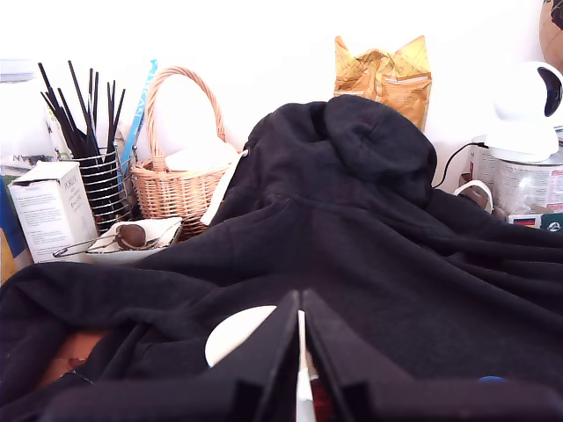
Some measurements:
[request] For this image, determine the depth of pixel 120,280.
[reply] 42.1 cm
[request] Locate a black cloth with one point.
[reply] 352,255
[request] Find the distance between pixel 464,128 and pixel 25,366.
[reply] 71.4 cm
